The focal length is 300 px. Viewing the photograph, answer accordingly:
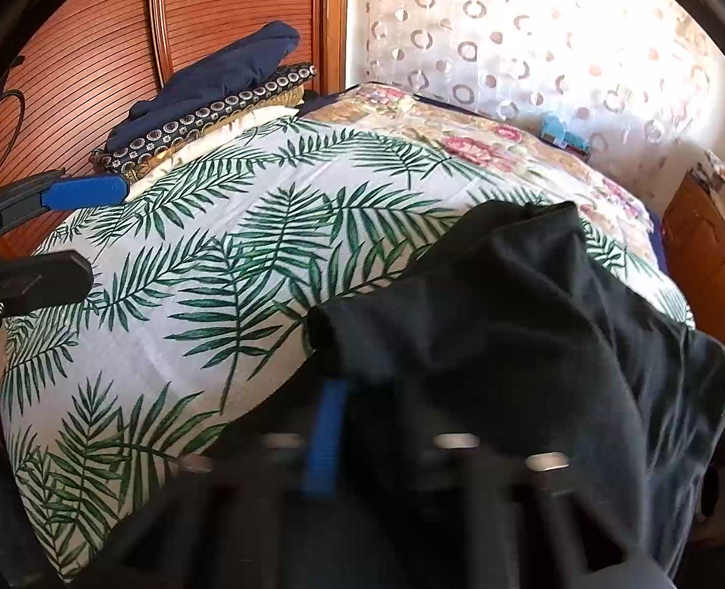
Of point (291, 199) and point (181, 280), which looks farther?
point (291, 199)

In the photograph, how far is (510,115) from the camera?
1.398 m

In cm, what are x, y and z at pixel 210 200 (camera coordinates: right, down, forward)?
(-15.1, -9.6, 26.7)

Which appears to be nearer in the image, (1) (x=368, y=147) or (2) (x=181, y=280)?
(2) (x=181, y=280)

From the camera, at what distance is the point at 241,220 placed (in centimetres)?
24.7

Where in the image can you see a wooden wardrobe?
[102, 63]

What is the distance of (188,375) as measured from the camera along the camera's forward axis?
16.2 cm

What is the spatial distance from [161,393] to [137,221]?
0.207 metres

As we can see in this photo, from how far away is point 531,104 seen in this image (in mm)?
1278

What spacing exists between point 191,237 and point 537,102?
1.840m

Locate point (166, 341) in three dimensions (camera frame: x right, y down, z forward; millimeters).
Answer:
(-134, 30, 174)

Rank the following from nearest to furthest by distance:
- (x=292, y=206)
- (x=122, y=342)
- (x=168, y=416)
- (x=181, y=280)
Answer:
(x=168, y=416) < (x=122, y=342) < (x=181, y=280) < (x=292, y=206)

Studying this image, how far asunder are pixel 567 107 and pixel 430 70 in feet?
2.759

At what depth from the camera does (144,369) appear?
0.161 metres

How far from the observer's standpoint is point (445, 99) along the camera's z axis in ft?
5.099

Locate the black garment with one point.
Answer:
(542, 346)

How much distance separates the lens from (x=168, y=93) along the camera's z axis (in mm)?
237

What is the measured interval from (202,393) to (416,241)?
187 mm

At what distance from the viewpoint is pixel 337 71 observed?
5.098 feet
